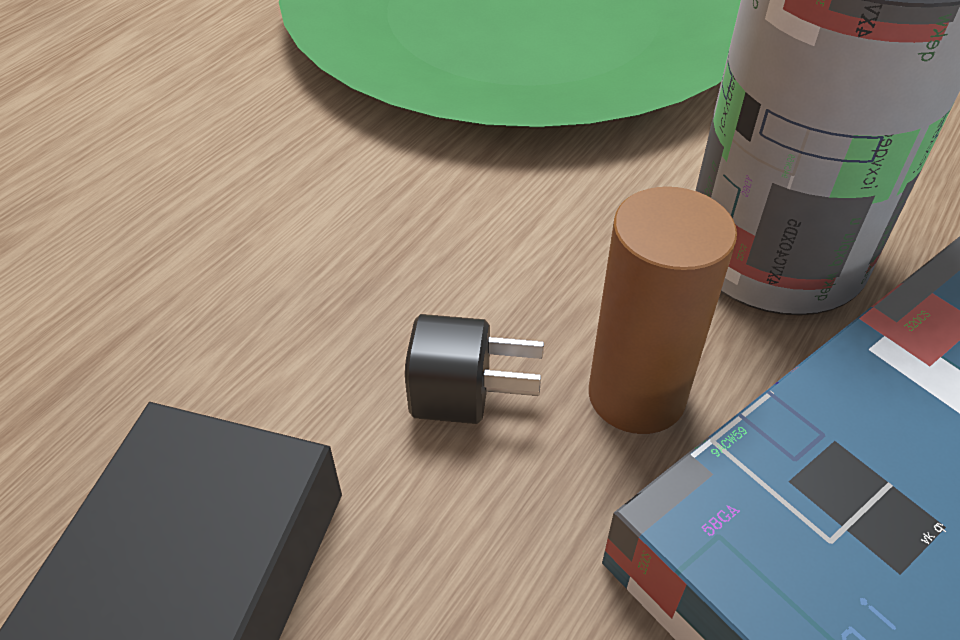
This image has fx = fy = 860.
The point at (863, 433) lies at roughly 232 millimeters from the camera.
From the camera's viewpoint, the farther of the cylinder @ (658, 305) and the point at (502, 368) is the point at (502, 368).
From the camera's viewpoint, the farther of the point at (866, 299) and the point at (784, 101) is the point at (866, 299).
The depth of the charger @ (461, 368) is 250 millimeters.
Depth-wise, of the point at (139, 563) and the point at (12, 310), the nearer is the point at (139, 563).
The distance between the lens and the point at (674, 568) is 207 millimeters.
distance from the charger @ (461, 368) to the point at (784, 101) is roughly 118 millimeters
